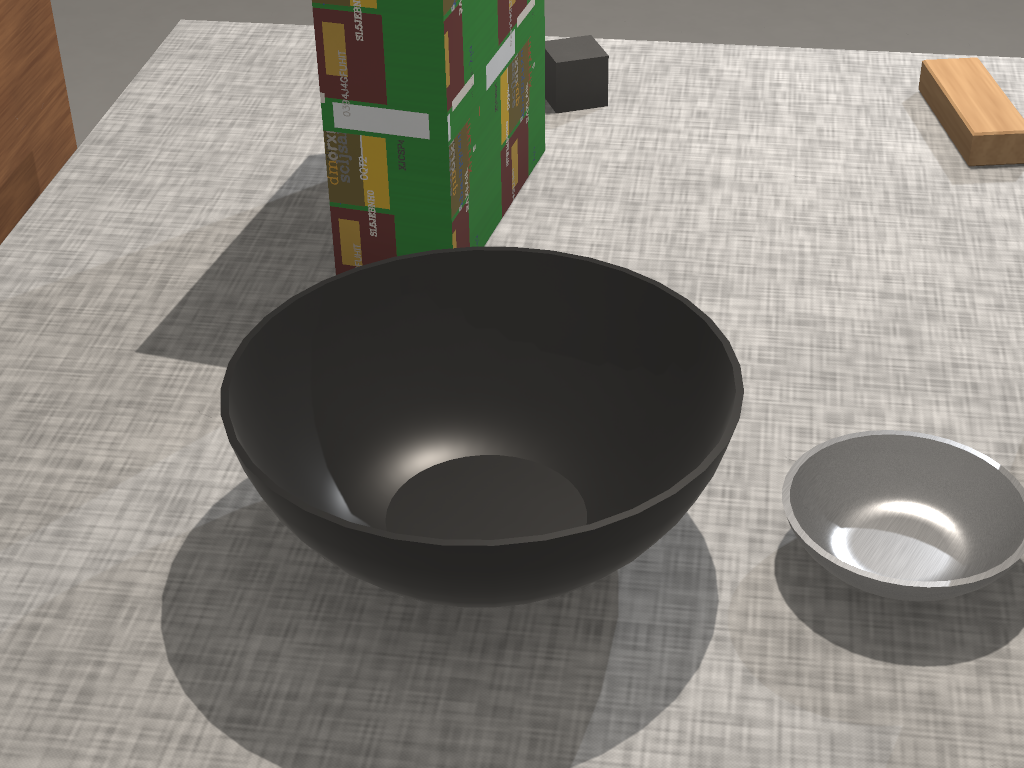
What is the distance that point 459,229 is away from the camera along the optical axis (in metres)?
0.796

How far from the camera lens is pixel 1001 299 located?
0.793 m

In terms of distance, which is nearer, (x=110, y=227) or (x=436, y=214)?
(x=436, y=214)

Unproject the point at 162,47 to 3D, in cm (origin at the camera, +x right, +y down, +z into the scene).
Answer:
(-22.2, -21.4, 105.5)

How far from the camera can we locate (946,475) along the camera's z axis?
659mm

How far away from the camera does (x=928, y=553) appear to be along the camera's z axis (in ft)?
2.088

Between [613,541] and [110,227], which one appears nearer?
[613,541]

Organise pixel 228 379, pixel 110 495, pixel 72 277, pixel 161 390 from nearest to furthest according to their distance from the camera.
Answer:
pixel 228 379
pixel 110 495
pixel 161 390
pixel 72 277

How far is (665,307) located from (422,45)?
169 mm

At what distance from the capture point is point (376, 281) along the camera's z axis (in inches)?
27.20

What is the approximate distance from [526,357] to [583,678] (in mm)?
164

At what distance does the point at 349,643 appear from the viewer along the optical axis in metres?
0.606

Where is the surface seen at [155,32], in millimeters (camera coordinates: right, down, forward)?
(-699, -689, 3255)

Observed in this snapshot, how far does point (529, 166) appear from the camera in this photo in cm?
90.0

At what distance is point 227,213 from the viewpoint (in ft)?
2.869

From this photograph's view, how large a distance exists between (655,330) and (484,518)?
0.340 ft

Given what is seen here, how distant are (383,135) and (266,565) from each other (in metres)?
0.226
